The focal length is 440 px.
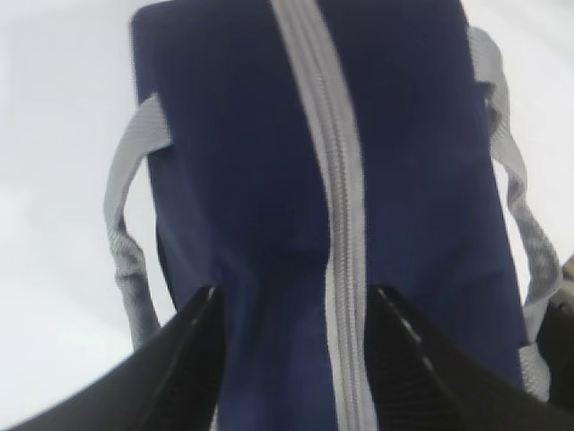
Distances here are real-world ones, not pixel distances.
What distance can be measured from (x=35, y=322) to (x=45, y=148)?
14.0cm

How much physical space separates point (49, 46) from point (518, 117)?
387mm

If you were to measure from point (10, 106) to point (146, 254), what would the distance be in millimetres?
166

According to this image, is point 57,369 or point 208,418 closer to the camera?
point 208,418

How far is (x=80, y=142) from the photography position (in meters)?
0.361

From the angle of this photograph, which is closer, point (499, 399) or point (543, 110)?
point (499, 399)

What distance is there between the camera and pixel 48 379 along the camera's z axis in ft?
1.154

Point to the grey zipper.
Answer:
(336, 225)

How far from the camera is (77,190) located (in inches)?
14.15

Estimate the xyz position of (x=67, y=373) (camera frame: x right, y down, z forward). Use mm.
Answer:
(-173, 136, 352)

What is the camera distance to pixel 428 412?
7.3cm

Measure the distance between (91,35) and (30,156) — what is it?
111 mm

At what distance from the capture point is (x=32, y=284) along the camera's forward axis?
0.357 metres

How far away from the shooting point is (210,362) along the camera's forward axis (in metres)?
0.101

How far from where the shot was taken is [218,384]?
11.1 cm

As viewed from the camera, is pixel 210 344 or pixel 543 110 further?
pixel 543 110

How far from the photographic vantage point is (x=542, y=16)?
14.43 inches

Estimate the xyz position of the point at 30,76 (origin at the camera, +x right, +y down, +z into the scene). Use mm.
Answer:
(-209, -101, 364)
